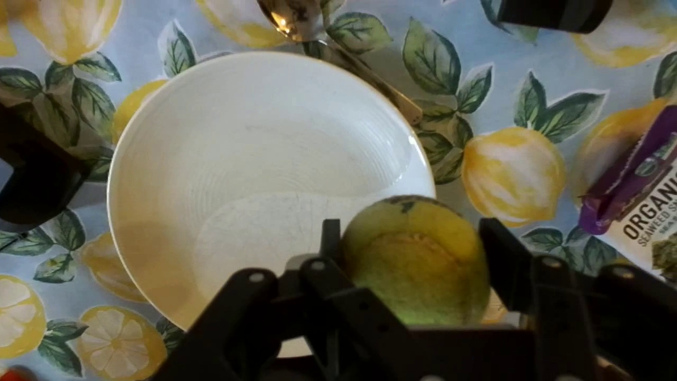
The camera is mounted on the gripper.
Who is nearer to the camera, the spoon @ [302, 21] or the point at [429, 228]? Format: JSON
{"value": "point at [429, 228]"}
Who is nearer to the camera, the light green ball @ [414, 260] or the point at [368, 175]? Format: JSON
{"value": "light green ball @ [414, 260]"}
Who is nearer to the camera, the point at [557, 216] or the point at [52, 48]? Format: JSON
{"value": "point at [52, 48]"}
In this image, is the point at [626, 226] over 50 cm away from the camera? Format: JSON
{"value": false}
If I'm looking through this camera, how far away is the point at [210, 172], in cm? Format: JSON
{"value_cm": 26.6}
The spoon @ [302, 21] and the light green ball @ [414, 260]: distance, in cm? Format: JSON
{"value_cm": 16.0}
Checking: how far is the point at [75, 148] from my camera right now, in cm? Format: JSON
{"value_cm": 26.4}
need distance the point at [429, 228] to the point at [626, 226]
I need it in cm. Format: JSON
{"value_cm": 19.5}
